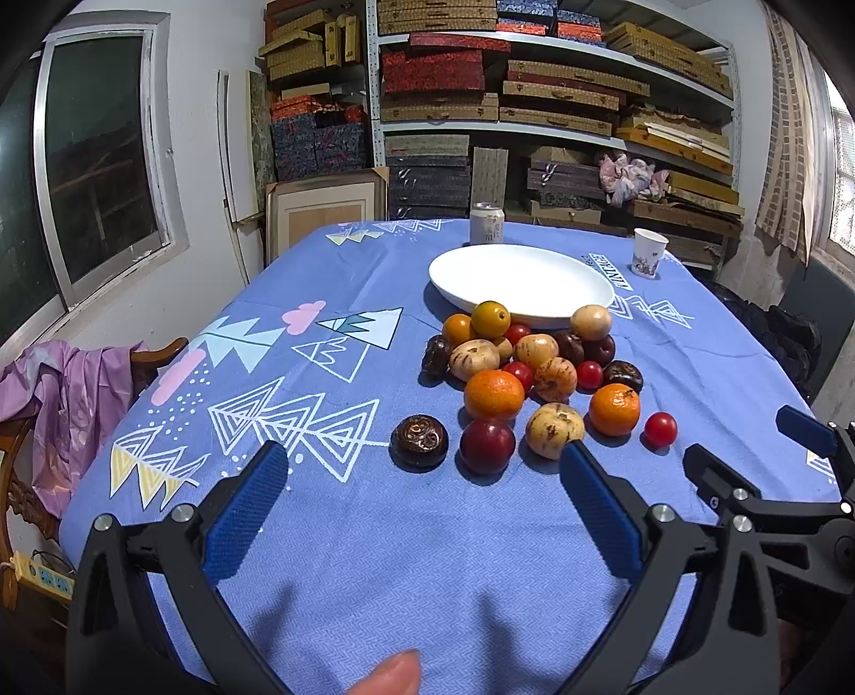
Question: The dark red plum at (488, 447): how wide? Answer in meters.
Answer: 0.038 m

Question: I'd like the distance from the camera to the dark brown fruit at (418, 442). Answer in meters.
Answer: 0.226 m

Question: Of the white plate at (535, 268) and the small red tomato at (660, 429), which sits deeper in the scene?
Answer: The white plate

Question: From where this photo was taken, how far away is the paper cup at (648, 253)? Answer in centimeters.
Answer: 49.2 cm

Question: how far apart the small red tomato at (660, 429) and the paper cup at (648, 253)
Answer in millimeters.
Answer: 436 mm

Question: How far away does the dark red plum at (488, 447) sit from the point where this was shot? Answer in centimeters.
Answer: 21.1 cm

